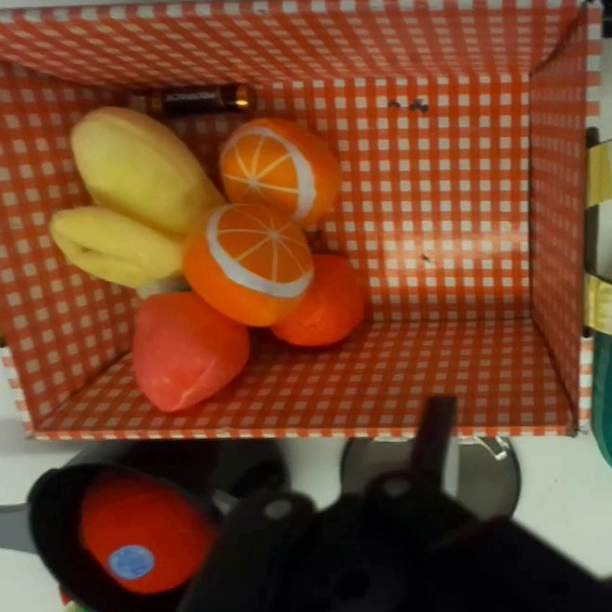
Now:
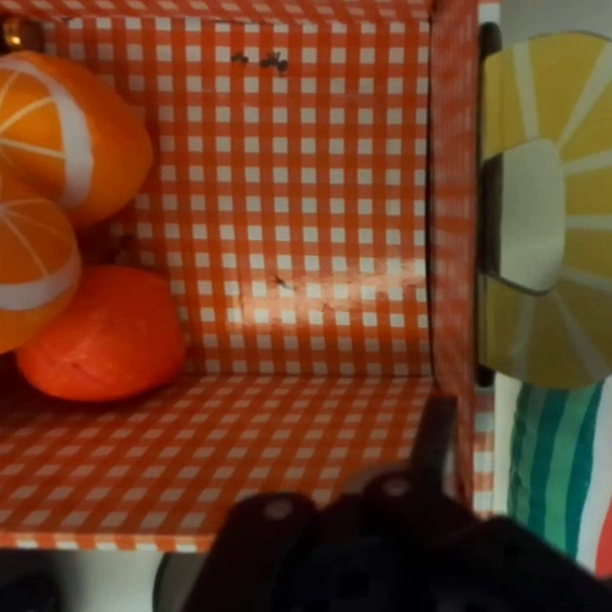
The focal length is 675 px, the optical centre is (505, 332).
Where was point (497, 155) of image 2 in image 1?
[596, 205]
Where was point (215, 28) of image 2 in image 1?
[376, 83]
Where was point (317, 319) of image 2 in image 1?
[450, 282]
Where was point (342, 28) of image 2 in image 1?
[466, 80]
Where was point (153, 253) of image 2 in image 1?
[337, 241]
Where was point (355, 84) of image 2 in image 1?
[477, 120]
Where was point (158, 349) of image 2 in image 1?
[355, 310]
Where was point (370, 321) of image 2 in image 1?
[488, 283]
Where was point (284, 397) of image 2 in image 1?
[434, 337]
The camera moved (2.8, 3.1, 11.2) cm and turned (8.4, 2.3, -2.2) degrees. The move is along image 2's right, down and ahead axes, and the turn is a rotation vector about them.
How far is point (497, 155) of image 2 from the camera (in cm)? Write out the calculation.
Same point in image 1: (596, 205)
Lens distortion: small
Corrected for the turn = (596, 205) rotated by (-8.4, -2.3, 2.2) degrees = (570, 309)
Parallax in y = 309 - 155 = 154 px
Pixels from centre = 309 - 332 = -23 px
Depth = (focal length · move down - pixels from centre · move ahead) / parallax = (675 · 3.1 - (-23) · 11.2) / 154 = (2092.5 - (-257.6)) / 154 = 2350.1 / 154 = 15.3 cm
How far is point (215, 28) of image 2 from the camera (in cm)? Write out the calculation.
Same point in image 1: (376, 83)
Lens distortion: small
Corrected for the turn = (376, 83) rotated by (-8.4, -2.3, 2.2) degrees = (361, 184)
Parallax in y = 184 - 28 = 156 px
Pixels from centre = 184 - 332 = -148 px
Depth = (focal length · move down - pixels from centre · move ahead) / parallax = (675 · 3.1 - (-148) · 11.2) / 156 = (2092.5 - (-1657.6)) / 156 = 3750.1 / 156 = 24.0 cm
